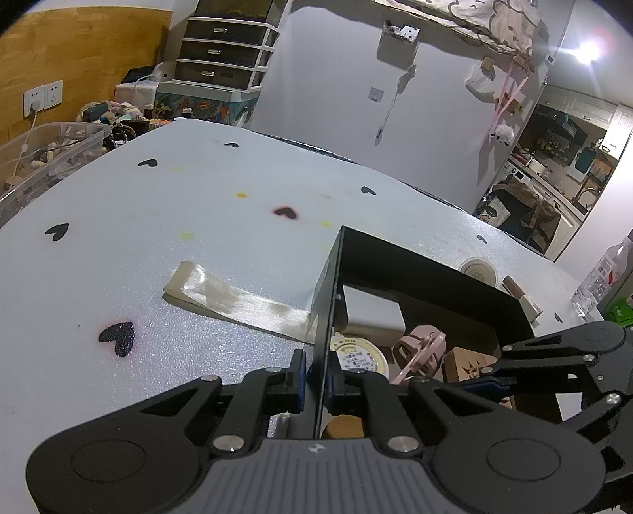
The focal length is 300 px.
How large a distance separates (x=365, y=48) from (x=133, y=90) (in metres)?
0.93

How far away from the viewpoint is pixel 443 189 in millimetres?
1232

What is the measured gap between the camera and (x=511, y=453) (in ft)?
0.16

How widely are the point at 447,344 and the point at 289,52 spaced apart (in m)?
1.26

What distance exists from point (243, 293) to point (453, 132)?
1255 mm

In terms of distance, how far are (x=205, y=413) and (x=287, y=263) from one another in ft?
0.71

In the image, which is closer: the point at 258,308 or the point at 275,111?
the point at 258,308

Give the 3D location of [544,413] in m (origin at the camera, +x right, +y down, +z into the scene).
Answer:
(0.185, 0.101, 0.169)

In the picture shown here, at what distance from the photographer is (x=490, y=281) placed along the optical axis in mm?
330

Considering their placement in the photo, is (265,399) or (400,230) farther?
(400,230)

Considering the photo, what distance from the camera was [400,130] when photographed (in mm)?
1104

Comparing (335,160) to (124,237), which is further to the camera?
(335,160)

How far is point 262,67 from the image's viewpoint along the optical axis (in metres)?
0.91

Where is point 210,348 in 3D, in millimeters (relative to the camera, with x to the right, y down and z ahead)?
(-73, 41, 194)

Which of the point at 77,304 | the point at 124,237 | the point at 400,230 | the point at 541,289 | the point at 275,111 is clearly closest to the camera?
the point at 77,304

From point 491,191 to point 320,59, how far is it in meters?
0.97

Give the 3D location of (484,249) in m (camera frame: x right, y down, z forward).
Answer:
(0.320, -0.074, 0.491)

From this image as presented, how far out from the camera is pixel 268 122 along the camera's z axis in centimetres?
114.9

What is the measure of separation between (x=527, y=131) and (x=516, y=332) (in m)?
3.69

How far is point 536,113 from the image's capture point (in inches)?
81.95

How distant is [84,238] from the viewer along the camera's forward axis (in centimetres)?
21.9

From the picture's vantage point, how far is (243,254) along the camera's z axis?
0.27m

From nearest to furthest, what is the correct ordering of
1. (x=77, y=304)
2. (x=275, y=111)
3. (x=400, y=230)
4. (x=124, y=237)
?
1. (x=77, y=304)
2. (x=124, y=237)
3. (x=400, y=230)
4. (x=275, y=111)
